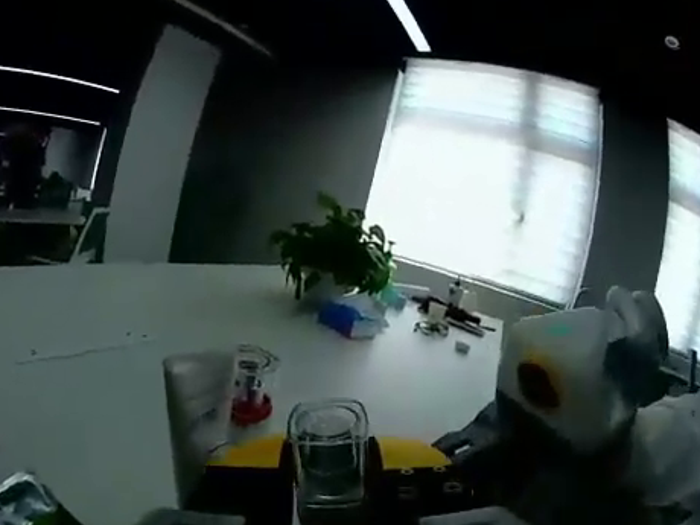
Where along the depth axis is the surface at (x=349, y=461), counting from the camera? Measure in m. Answer in JSON. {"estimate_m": 0.1}
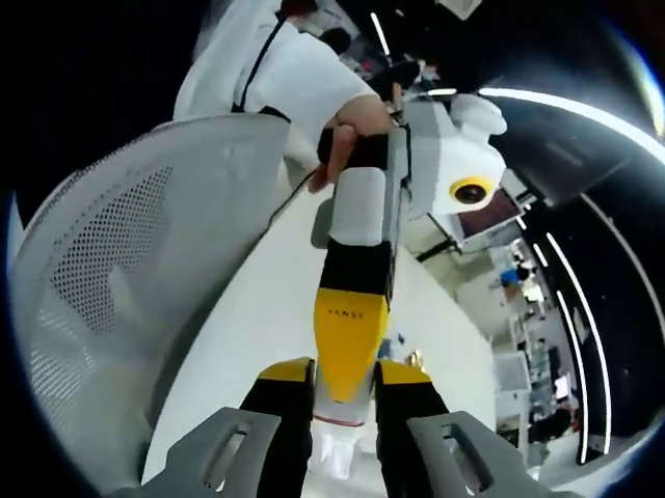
Where along the depth axis is the surface at (x=269, y=229), counting from the camera? Measure in m. Answer in JSON. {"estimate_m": 0.3}
